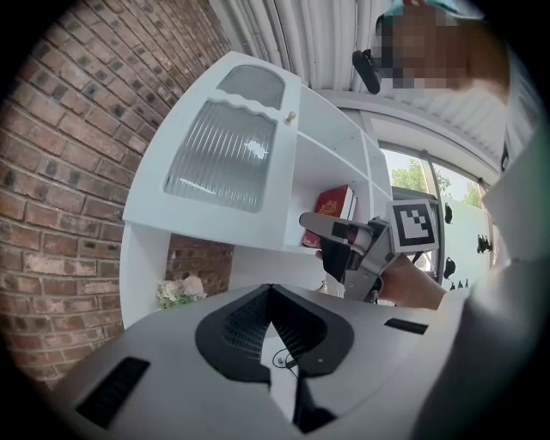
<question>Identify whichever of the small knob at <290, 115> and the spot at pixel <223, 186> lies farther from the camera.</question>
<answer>small knob at <290, 115></answer>
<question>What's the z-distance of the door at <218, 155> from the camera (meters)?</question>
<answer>0.228</answer>
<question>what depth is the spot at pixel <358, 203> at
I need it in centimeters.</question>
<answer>49.5</answer>
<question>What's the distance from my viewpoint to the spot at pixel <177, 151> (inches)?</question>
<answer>7.6</answer>
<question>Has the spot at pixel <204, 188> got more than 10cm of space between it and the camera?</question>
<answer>Yes.</answer>
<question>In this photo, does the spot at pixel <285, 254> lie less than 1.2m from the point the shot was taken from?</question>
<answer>Yes.</answer>
